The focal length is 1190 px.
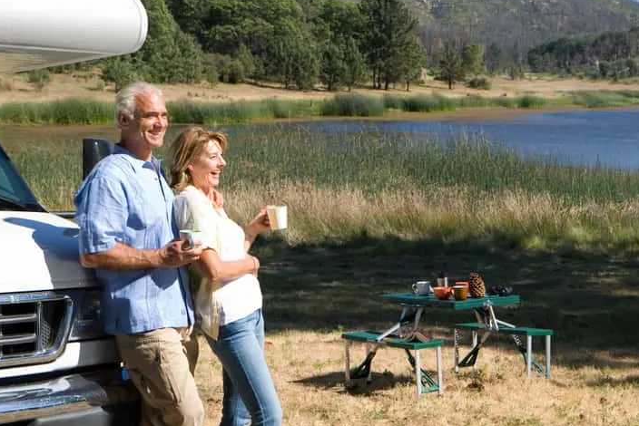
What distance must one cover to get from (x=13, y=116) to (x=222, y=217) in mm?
39641

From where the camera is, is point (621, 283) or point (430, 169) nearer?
point (621, 283)

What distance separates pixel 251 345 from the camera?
485 cm

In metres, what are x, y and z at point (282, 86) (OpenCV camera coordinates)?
(-2.44, -8.42, 79.09)

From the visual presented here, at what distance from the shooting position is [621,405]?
7409 mm

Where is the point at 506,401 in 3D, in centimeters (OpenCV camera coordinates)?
(120, 120, 761)

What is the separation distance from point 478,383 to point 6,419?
4.40 metres

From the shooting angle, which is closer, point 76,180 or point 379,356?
point 379,356

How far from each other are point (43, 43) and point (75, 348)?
158 centimetres

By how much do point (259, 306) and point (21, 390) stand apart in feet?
3.37

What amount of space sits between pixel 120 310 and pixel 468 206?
42.8 ft

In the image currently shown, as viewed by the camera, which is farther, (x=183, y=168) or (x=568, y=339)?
(x=568, y=339)

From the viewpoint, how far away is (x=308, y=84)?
3122 inches

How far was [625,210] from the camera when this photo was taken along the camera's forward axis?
16671 mm

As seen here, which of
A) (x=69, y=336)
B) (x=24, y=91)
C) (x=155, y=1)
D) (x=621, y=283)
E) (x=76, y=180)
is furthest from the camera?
(x=155, y=1)

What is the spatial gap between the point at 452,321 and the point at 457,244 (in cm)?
505

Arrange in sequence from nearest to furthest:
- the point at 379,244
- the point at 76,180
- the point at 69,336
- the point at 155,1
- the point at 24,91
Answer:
1. the point at 69,336
2. the point at 379,244
3. the point at 76,180
4. the point at 24,91
5. the point at 155,1

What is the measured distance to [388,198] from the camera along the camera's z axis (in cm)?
1726

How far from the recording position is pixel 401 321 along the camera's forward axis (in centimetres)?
820

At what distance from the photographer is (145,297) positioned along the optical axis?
4.51 m

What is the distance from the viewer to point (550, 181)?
61.5ft

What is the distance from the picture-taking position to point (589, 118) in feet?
242

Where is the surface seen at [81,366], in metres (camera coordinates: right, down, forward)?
(-0.92, 0.59, 4.62)
